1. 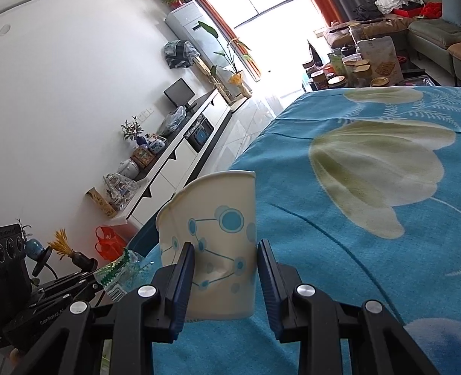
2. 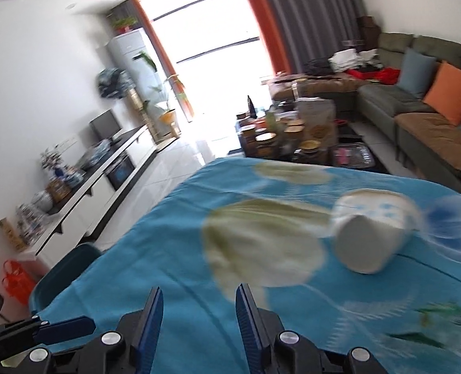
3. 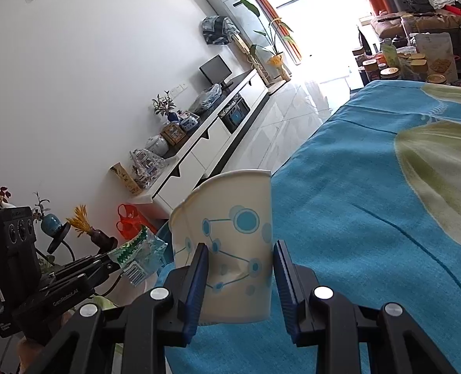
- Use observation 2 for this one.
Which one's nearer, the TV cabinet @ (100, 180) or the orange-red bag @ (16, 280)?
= orange-red bag
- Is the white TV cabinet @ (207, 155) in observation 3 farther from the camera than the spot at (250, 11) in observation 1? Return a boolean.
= false
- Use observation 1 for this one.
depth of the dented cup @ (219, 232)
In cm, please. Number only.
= 11
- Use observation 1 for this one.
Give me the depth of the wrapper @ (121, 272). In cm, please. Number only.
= 18
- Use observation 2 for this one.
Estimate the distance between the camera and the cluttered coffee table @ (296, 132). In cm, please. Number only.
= 91
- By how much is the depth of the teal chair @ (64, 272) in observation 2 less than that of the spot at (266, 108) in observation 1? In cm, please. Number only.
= 202
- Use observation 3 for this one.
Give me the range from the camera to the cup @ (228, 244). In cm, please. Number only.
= 11
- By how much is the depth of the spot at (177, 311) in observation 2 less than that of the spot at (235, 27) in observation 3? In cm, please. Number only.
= 239
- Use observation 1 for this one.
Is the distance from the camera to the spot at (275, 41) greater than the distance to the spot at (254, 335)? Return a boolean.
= true
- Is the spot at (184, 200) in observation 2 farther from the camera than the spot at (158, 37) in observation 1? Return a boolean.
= false
